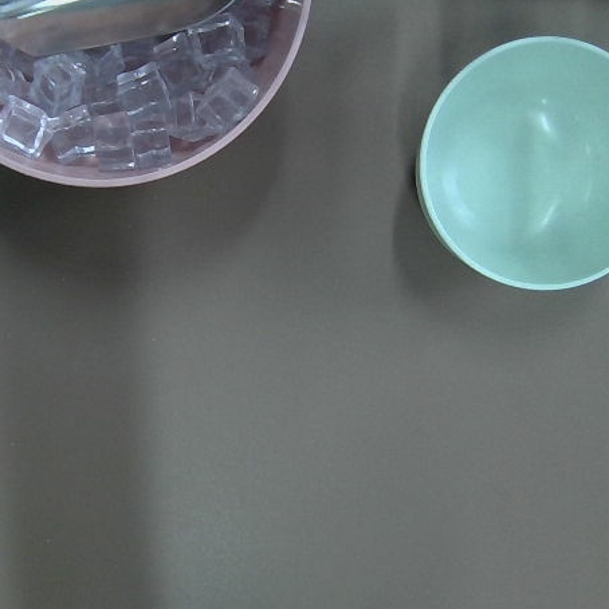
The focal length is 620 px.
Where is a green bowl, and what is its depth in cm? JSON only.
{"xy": [531, 156], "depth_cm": 38.4}
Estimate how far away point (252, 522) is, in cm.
39.7
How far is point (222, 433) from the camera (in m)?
0.395
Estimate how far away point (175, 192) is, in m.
0.390
